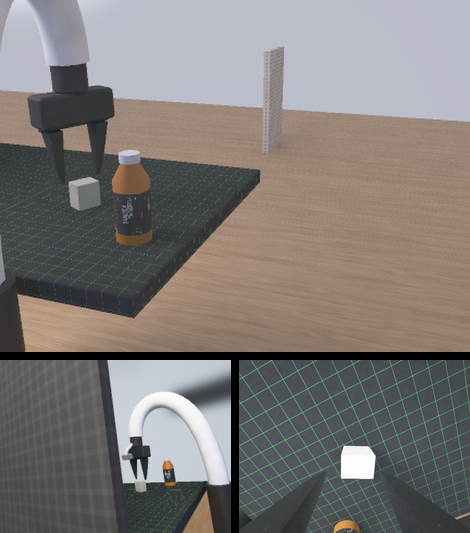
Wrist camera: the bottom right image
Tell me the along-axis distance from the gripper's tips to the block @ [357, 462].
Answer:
7 millimetres
